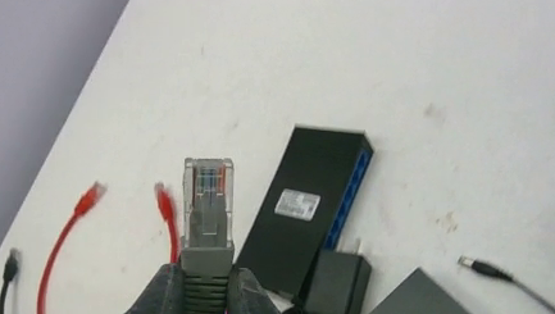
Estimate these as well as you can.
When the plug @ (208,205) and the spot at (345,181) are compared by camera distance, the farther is the spot at (345,181).
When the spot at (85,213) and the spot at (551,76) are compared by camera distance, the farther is the spot at (85,213).
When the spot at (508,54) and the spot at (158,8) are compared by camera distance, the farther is the spot at (158,8).
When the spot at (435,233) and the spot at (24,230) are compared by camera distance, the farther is the spot at (24,230).
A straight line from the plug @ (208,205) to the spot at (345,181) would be 12.3 inches long.
